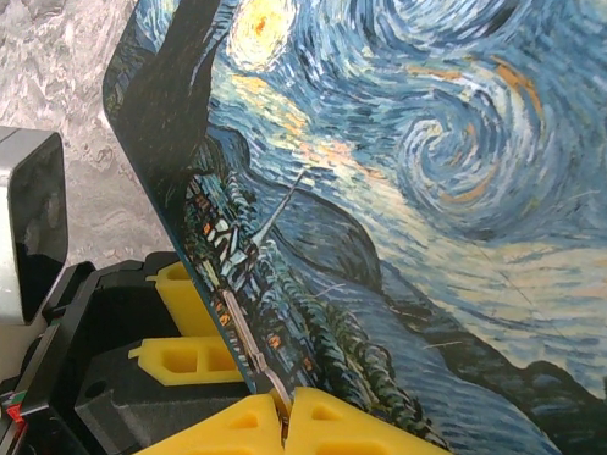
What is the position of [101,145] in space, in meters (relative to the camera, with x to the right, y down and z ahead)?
(-0.135, -0.055, 0.312)

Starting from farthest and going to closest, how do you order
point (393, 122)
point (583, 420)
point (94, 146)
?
point (94, 146)
point (393, 122)
point (583, 420)

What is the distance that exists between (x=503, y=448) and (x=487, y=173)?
4.1 centimetres

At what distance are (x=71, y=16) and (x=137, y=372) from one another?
34.7 cm

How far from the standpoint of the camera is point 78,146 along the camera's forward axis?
0.335 meters

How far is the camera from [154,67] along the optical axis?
0.438ft

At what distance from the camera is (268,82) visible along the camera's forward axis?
107 mm

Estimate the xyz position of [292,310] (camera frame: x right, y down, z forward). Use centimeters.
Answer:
(-0.2, 1.7, 9.8)

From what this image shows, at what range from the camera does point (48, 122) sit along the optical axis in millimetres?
373

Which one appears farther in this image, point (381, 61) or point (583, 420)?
point (381, 61)

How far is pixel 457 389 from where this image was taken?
0.256 ft

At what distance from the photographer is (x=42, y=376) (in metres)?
0.109

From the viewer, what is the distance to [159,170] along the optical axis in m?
0.129

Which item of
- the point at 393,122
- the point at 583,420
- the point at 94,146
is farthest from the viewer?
the point at 94,146

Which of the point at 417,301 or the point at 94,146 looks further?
the point at 94,146

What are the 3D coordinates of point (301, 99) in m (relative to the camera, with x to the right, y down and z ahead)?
(-0.001, -0.027, 0.101)

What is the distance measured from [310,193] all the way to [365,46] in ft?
0.097

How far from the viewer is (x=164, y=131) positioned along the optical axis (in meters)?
0.129

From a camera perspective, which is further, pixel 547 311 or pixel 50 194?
pixel 50 194

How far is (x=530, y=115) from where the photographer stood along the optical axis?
73 mm

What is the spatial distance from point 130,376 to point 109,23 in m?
0.287

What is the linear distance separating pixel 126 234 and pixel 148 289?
152mm

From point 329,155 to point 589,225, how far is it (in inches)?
1.82
